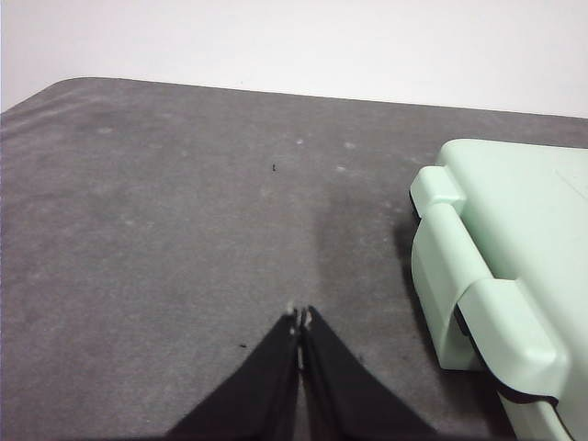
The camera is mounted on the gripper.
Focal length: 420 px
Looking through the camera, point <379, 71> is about 0.66m away.
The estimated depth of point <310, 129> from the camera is 0.57m.
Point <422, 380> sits 0.24m from the camera.
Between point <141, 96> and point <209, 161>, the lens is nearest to point <209, 161>.
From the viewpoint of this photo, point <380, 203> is 0.41m away.
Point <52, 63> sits 0.66m from the camera.
